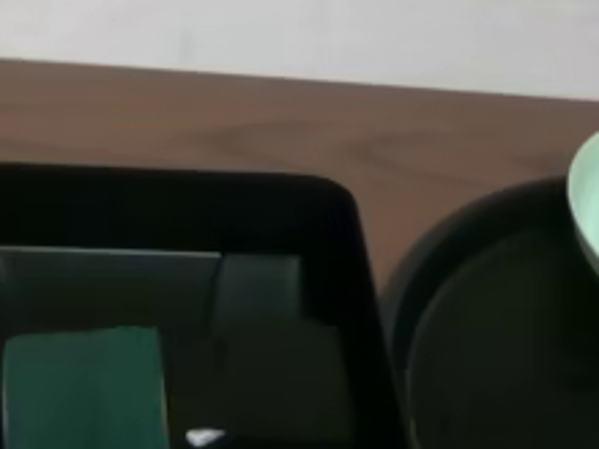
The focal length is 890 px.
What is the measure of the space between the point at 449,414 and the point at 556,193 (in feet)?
0.600

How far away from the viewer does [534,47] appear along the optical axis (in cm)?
59.4

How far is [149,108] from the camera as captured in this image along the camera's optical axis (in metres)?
0.546

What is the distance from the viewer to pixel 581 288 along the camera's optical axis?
41.9 centimetres

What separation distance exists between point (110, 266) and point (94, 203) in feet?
0.099

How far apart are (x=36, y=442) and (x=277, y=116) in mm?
316

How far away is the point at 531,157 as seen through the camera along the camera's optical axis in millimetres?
534

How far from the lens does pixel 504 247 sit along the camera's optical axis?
17.48 inches

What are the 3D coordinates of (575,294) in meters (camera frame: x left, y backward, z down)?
(-0.129, -0.417, 0.032)

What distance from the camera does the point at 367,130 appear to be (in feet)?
1.789

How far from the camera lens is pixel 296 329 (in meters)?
0.379

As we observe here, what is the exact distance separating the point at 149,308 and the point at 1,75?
0.871 feet

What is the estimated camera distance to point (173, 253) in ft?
1.375

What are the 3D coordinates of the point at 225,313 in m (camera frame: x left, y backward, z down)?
(0.032, -0.384, 0.038)

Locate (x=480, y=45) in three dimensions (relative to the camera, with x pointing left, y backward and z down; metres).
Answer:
(-0.120, -0.592, -0.120)

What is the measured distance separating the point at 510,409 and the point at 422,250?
97mm

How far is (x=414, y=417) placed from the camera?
340 millimetres

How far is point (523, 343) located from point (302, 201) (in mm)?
117
